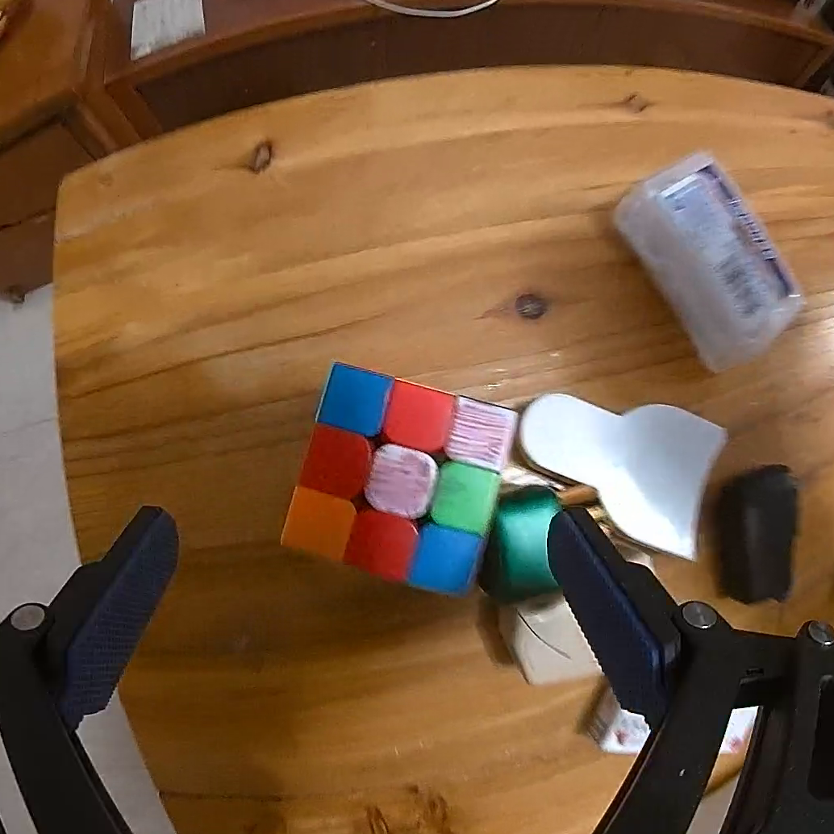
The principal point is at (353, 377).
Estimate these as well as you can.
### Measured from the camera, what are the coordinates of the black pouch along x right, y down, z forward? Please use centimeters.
(16.3, 6.3, 14.7)

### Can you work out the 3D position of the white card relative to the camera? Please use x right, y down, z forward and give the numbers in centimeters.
(9.9, 3.5, 15.8)

